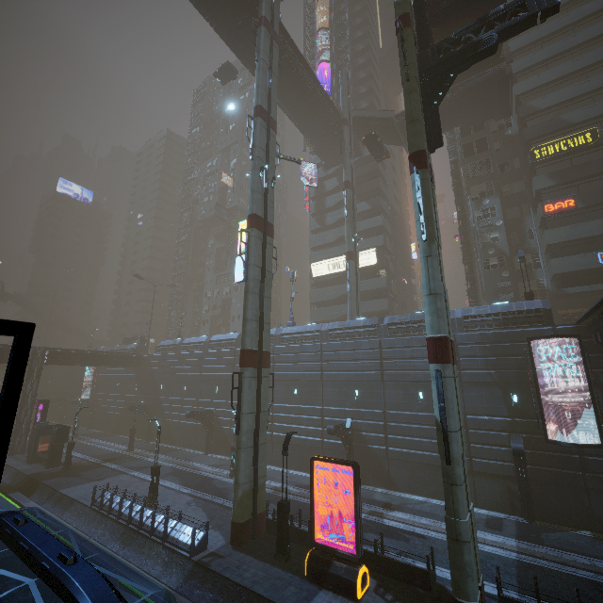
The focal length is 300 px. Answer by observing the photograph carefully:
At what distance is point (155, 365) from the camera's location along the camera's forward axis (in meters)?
44.8

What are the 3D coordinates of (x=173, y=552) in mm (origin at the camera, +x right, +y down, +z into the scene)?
(-6517, 12818, 15391)

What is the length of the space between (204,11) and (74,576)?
128 ft

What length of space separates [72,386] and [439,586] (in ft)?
228

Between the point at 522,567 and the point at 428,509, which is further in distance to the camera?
the point at 428,509

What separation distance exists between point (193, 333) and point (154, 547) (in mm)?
50782

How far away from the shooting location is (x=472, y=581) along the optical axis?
404 inches

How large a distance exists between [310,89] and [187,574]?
43605mm

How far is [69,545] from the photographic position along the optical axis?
17.5 meters

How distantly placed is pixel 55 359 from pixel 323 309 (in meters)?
35.2

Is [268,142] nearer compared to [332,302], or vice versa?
[268,142]

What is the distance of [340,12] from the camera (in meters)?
55.9

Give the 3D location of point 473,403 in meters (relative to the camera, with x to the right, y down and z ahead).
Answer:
(12.54, 7.45, 21.98)

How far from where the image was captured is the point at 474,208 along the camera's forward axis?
35000 mm

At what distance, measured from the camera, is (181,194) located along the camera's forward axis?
2891 inches

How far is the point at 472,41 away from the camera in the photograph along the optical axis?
15.3 meters

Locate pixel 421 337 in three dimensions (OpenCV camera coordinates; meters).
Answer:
(9.86, 2.98, 24.73)

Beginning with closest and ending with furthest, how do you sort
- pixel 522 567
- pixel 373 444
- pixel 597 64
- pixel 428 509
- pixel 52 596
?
pixel 52 596 < pixel 522 567 < pixel 428 509 < pixel 373 444 < pixel 597 64

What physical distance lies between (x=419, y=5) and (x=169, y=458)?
43.5 meters

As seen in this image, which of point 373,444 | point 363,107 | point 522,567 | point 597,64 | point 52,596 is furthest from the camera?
point 363,107

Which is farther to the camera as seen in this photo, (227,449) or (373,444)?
(227,449)

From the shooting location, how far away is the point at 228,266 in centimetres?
6462

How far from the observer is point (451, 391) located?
11789 millimetres
